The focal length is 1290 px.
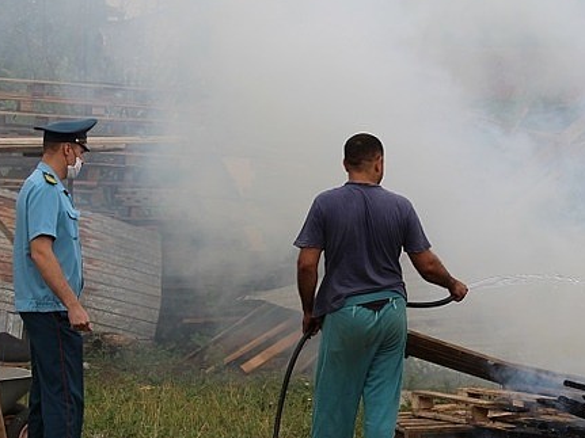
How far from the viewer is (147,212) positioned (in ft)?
51.8

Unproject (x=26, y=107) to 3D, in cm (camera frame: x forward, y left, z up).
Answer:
(1718, 346, 146)

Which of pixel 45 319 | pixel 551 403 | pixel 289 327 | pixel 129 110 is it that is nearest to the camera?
pixel 45 319

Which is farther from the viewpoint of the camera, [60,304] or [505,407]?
[505,407]

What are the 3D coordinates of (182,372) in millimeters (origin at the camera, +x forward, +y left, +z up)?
(13749, 1147, -1608)

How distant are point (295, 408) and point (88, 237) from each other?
185 inches

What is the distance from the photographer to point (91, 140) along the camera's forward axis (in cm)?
1558

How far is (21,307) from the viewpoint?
670 centimetres

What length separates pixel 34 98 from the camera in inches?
675

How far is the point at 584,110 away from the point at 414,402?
5.63 meters

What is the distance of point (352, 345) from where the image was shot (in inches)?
270

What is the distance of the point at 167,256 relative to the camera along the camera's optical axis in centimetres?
1562

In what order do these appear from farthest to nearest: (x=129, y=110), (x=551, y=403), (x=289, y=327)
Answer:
(x=129, y=110)
(x=289, y=327)
(x=551, y=403)

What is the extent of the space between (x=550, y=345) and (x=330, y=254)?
6.32 metres

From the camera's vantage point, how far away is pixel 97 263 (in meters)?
14.5

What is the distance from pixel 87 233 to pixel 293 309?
8.67 feet

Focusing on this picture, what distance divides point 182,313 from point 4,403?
7.59m

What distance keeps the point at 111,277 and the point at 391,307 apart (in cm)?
806

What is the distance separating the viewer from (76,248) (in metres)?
6.88

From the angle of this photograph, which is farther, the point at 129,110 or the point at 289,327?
the point at 129,110

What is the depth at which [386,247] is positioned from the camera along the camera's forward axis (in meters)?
6.90

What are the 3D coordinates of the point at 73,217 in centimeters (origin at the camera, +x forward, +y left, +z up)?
(683, 113, 1)

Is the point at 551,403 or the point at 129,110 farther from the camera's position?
the point at 129,110
